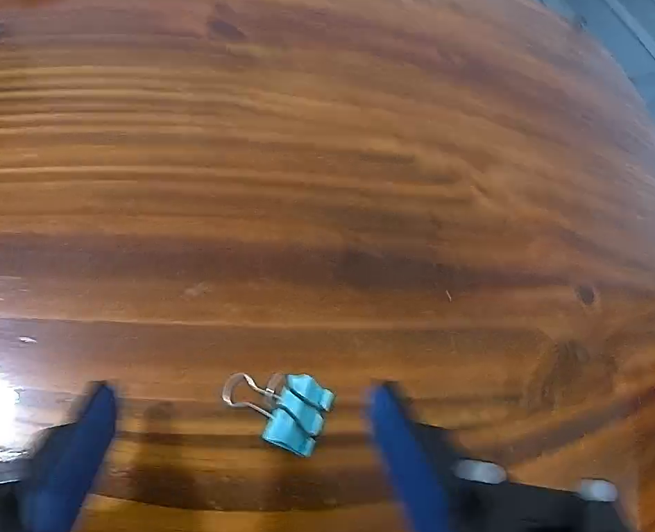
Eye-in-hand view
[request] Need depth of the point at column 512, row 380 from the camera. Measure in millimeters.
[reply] Roughly 192 millimetres
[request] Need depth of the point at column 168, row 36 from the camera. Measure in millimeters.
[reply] Roughly 221 millimetres
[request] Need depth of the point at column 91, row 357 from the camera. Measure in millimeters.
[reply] Roughly 134 millimetres
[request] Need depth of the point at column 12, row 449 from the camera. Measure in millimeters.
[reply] Roughly 109 millimetres
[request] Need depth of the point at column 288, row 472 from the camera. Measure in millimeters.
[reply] Roughly 141 millimetres
